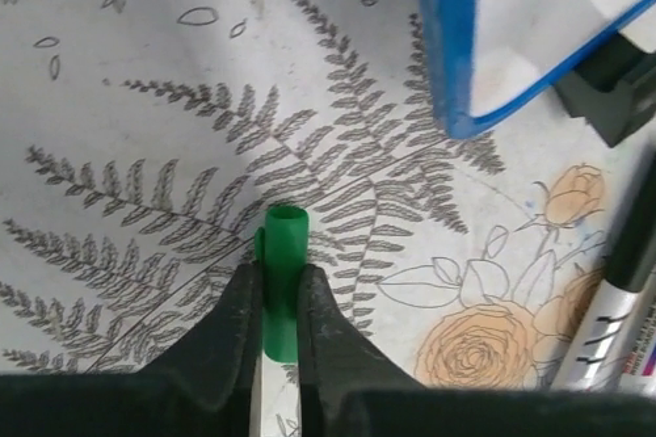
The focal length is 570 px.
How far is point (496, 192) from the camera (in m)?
0.15
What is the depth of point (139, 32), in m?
0.13
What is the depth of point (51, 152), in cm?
13.3
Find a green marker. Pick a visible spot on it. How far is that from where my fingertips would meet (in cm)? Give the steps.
Where the fingertips would meet: at (280, 279), depth ≈ 14.9 cm
Green marker: at (284, 234), depth ≈ 13.7 cm
Ahead = object depth − fingertip depth = 13.7 − 14.9 = -1.2 cm
Right of the fingertips ≈ 0.1 cm
Down from the fingertips ≈ -1.2 cm
Distance = √(ahead² + right² + down²) = √((-1.2)² + 0.1² + (-1.2)²) = 1.7 cm
